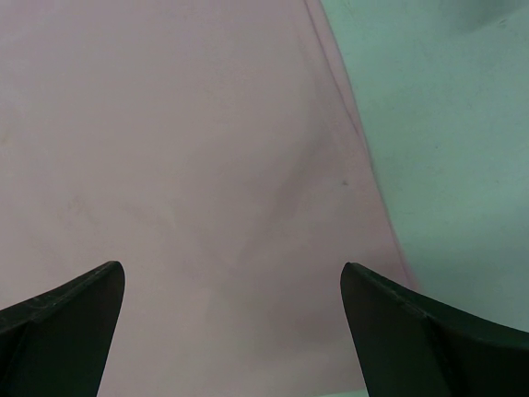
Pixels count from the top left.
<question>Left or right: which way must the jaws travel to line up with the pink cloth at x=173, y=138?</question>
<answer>Left</answer>
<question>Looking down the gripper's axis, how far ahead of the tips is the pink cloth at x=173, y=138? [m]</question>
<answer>0.154 metres</answer>
